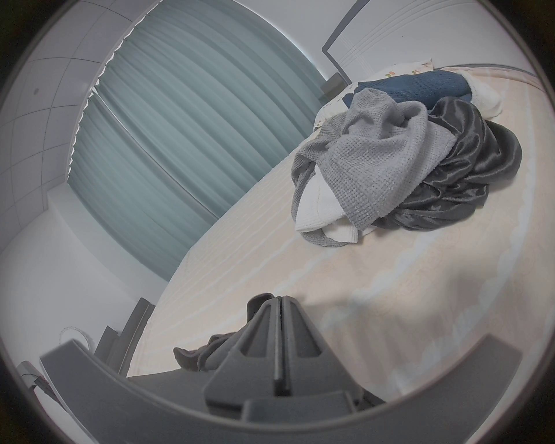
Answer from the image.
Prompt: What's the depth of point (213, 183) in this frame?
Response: Roughly 1389 millimetres.

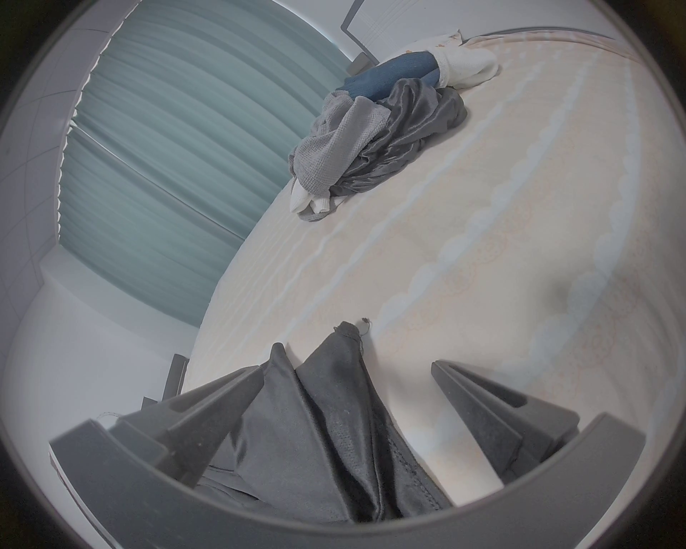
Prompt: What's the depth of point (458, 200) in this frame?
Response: Roughly 126 millimetres.

